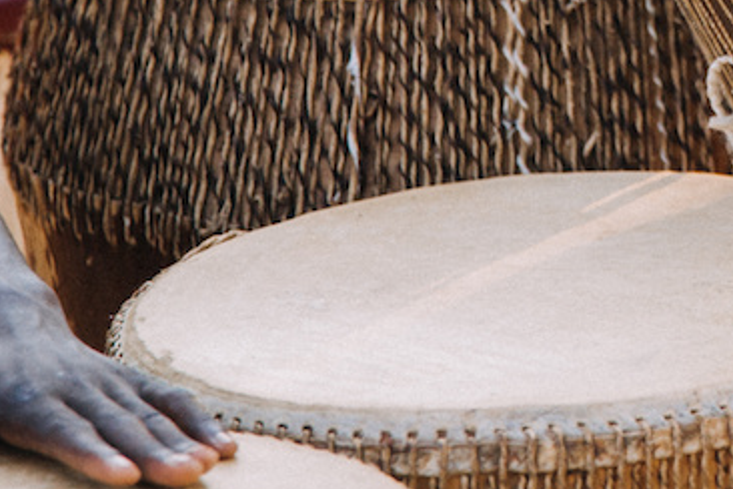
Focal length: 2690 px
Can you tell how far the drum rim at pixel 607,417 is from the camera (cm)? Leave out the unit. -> 134
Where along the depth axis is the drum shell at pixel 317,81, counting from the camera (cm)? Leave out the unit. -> 167
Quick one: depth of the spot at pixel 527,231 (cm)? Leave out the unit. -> 155
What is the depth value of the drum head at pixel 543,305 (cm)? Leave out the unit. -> 145
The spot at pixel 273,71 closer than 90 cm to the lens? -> nope
